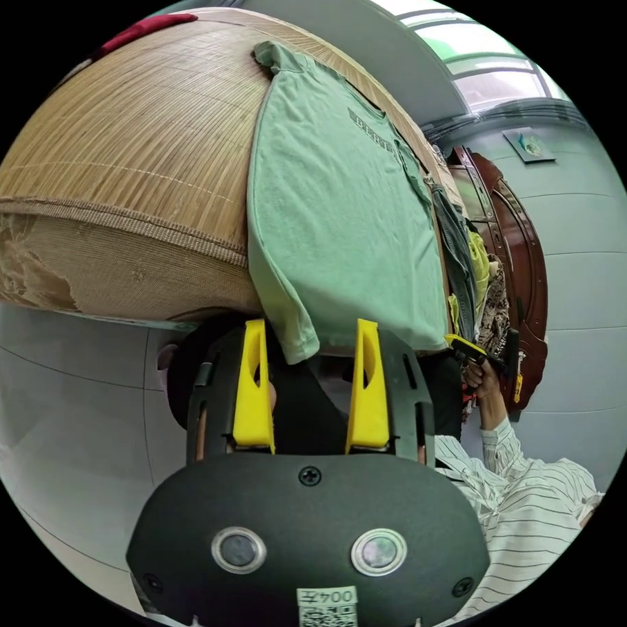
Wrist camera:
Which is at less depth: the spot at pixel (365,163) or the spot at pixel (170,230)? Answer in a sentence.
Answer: Out of the spot at pixel (365,163) and the spot at pixel (170,230), closest to the camera is the spot at pixel (170,230).
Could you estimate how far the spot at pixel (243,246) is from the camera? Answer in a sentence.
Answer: The camera sees the spot at pixel (243,246) at a depth of 15.3 centimetres.
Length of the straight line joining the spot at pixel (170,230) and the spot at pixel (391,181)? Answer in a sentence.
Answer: A straight line from the spot at pixel (170,230) to the spot at pixel (391,181) would be 46.7 centimetres long.
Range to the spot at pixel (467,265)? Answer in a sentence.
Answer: From the viewpoint of this photo, the spot at pixel (467,265) is 60.3 centimetres away.
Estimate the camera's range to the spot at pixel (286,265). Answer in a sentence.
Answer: The picture puts the spot at pixel (286,265) at a depth of 17.5 centimetres.
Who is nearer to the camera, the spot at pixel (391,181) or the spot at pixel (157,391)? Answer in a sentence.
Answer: Between the spot at pixel (391,181) and the spot at pixel (157,391), the one more in the foreground is the spot at pixel (391,181).
